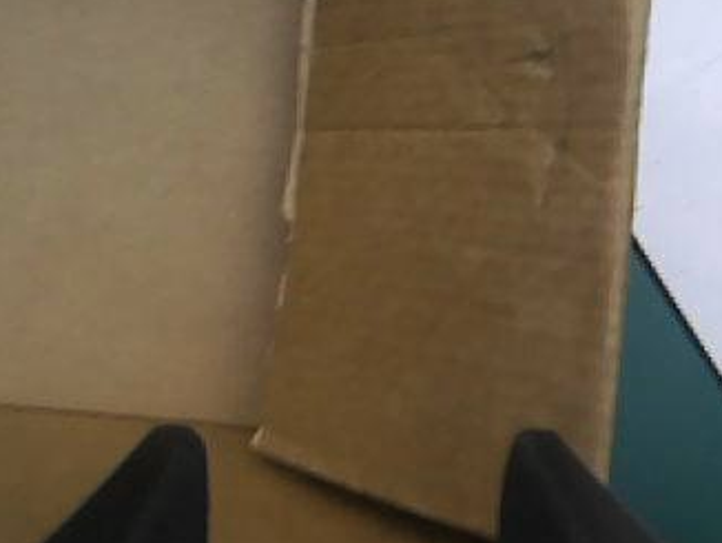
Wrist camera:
closer to camera (pixel [36, 269] vs pixel [607, 499]): Pixel [607, 499]
closer to camera (pixel [47, 340] vs pixel [164, 473]): Pixel [164, 473]
pixel [167, 49] camera depth: 11.8 inches
distance camera to pixel [667, 80]: 12.6 inches
d(pixel [47, 340], pixel [164, 473]): 8.2 inches
straight-line distance pixel [36, 269] to pixel [607, 499]: 9.0 inches
depth of pixel [65, 236]: 11.9 inches
